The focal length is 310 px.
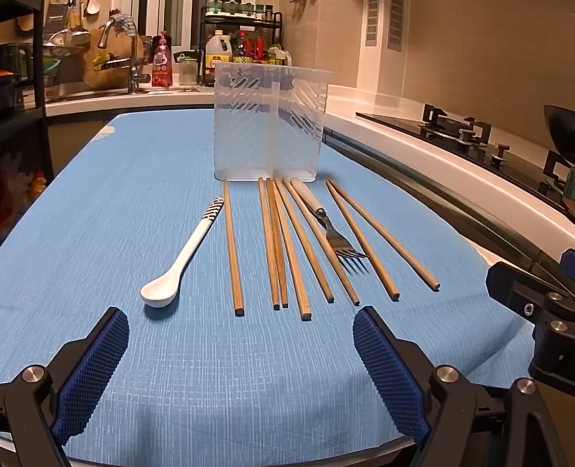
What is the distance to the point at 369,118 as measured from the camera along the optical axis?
0.738 meters

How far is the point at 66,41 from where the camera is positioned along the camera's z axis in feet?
3.258

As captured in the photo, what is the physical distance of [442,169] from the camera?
440mm

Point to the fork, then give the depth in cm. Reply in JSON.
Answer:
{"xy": [336, 240], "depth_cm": 29.4}

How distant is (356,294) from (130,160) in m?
0.404

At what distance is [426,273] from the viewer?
256mm

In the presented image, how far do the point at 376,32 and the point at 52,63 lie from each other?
142.0 centimetres

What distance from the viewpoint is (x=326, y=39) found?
1126mm

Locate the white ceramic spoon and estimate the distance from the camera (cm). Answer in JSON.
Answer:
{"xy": [180, 257], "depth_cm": 23.3}

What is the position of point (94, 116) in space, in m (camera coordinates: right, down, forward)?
(-0.633, -0.394, 0.846)

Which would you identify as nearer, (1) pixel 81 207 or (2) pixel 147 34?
(1) pixel 81 207

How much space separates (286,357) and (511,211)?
35.0 centimetres

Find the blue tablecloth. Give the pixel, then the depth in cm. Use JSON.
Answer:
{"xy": [191, 392], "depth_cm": 14.0}

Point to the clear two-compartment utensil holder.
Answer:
[270, 121]

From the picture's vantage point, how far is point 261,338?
182 mm

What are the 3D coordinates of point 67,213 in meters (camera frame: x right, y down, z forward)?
(-0.236, -0.020, 0.277)

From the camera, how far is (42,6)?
550 millimetres

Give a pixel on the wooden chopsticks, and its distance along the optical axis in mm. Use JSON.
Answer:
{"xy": [278, 243], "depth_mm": 271}

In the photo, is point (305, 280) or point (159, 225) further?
point (159, 225)

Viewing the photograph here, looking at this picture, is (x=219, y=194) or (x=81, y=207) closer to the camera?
(x=81, y=207)

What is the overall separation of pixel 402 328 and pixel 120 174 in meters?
0.395

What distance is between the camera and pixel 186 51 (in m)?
1.368
